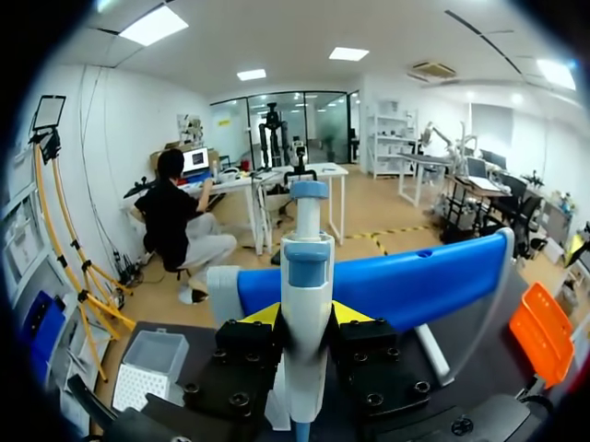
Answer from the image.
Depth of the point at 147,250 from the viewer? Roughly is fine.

1.1 m

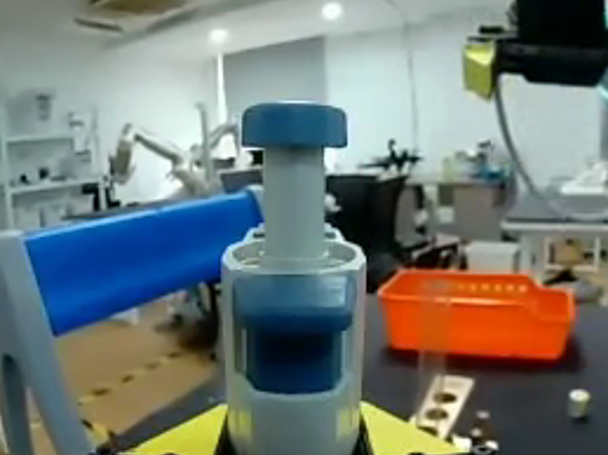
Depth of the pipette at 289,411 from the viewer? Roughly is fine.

0.1 m

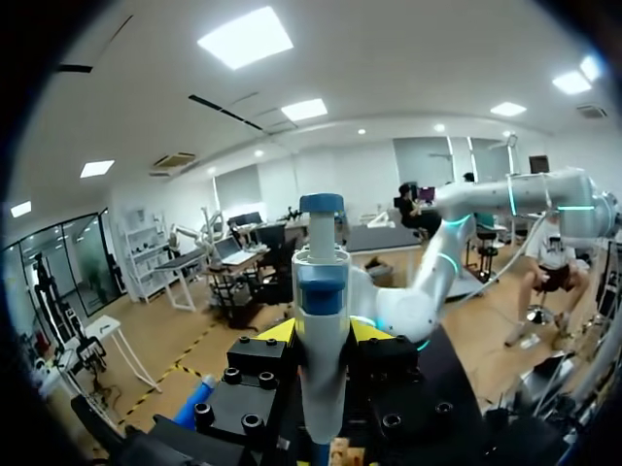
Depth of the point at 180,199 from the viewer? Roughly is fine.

4.5 m

